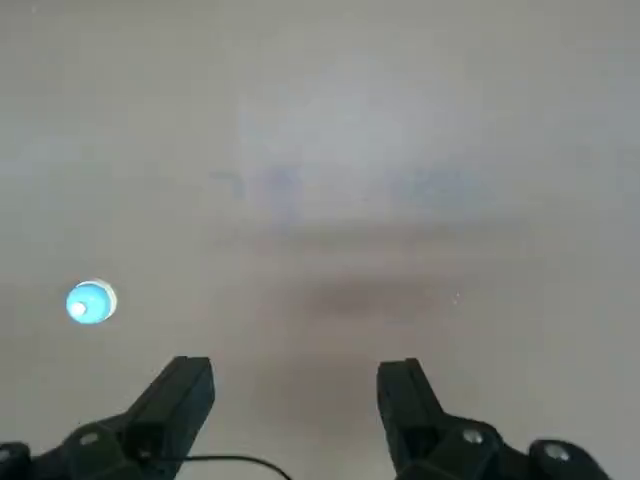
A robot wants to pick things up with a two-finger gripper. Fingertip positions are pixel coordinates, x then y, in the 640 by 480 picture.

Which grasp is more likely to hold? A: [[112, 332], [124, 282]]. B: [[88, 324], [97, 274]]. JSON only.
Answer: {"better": "B", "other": "misses"}

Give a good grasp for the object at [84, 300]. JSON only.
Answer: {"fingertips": [[79, 276], [107, 324]]}

